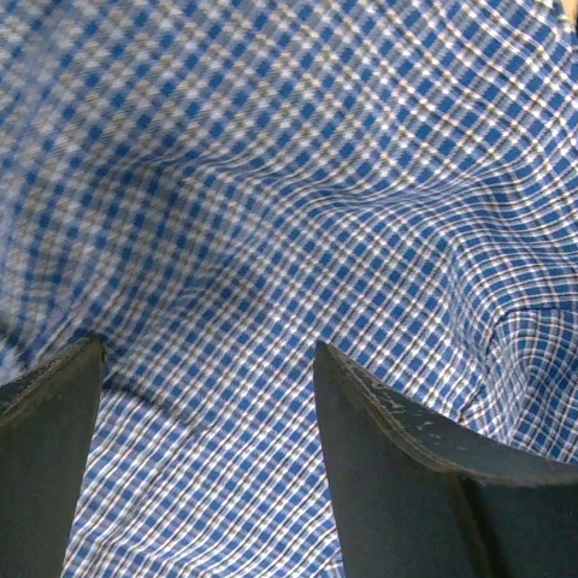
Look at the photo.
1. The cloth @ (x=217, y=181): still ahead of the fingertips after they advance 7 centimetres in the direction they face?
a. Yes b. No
b
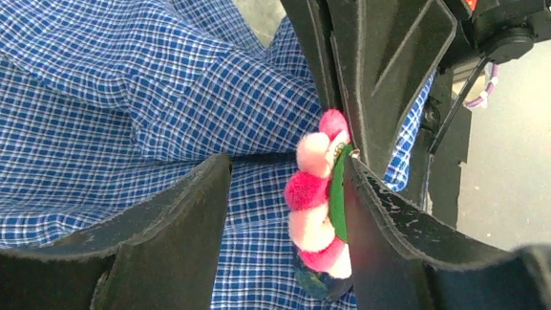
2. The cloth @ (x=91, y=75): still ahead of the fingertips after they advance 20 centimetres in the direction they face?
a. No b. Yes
a
